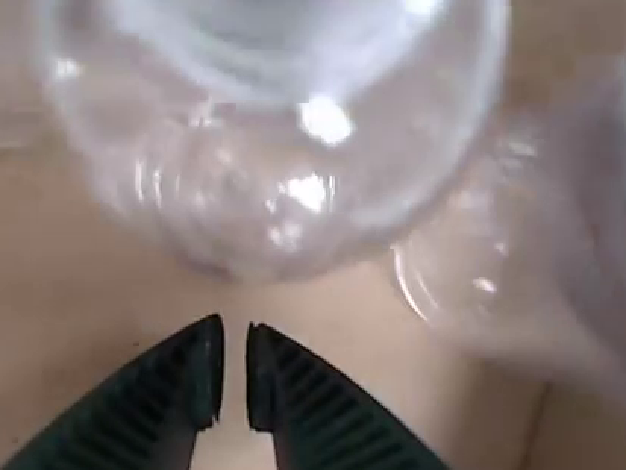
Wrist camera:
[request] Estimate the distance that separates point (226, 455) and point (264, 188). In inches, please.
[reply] Roughly 2.3 in.
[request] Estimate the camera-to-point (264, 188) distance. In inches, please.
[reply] Roughly 5.7 in.
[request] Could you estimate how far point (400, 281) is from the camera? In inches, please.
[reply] The depth is 5.8 in.
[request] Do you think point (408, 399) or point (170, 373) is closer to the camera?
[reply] point (170, 373)
